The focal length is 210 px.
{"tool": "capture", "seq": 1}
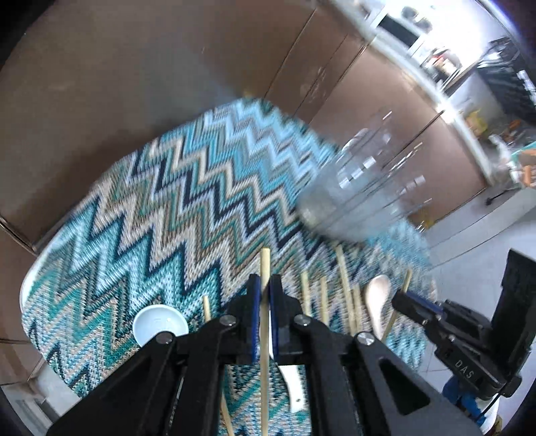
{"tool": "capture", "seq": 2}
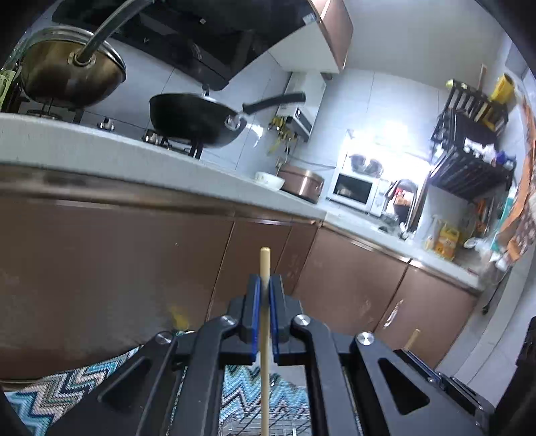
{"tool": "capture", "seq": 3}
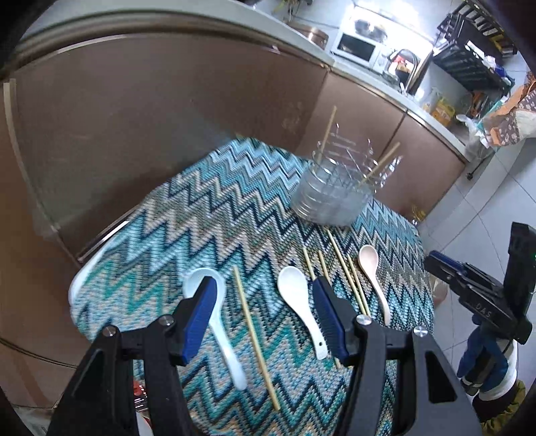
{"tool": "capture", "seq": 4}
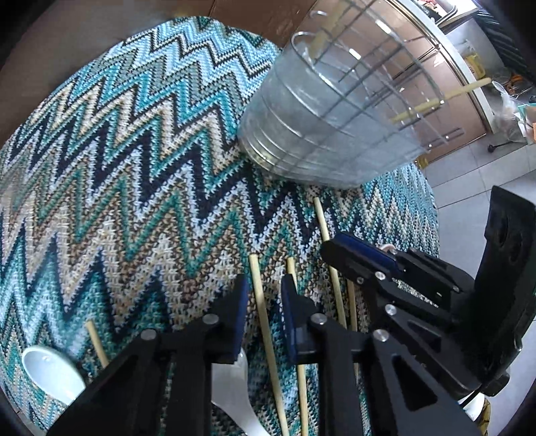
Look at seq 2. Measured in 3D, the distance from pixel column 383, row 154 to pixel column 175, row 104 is 139.1 cm.
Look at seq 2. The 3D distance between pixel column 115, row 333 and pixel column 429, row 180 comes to 160.3 cm.
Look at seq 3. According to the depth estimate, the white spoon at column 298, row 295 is 26.2 cm from the camera.
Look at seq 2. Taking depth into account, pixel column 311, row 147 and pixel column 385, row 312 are 126.8 cm apart.
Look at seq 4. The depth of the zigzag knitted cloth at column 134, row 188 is 11.4 cm.
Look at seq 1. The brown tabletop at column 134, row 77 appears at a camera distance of 14.9 cm.
